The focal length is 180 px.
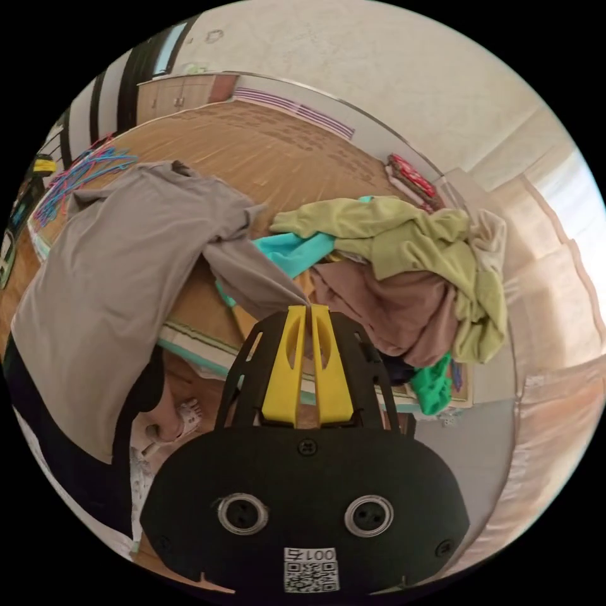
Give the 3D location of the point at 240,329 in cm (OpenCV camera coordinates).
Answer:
(-10.9, 3.3, 28.9)

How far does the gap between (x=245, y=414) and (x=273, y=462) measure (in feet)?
0.07

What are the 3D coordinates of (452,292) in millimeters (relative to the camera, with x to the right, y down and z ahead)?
(256, -30, 244)

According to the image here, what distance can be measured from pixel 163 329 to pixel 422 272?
0.47 meters

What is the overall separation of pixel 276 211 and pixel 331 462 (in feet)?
1.75

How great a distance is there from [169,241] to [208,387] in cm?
65.6

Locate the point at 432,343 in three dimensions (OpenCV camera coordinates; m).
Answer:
(0.236, 0.061, 0.276)

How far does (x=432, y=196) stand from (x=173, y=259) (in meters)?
1.76

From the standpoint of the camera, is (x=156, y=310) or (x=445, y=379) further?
(x=445, y=379)

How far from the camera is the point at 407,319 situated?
298 mm

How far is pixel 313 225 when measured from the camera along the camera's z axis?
1.261 feet

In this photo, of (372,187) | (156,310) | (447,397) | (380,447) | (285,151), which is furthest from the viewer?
(372,187)

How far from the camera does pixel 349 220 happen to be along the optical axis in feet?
1.19

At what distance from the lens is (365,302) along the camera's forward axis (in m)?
0.35

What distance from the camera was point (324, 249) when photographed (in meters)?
0.36

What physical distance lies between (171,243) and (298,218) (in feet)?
0.98

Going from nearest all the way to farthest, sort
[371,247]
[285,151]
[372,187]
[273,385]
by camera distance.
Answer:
1. [273,385]
2. [371,247]
3. [285,151]
4. [372,187]

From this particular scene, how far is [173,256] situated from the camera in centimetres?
27.8

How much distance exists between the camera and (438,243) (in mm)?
269

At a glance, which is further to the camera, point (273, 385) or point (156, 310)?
point (156, 310)

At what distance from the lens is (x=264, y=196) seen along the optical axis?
0.46m

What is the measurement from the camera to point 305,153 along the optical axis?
71.4 cm
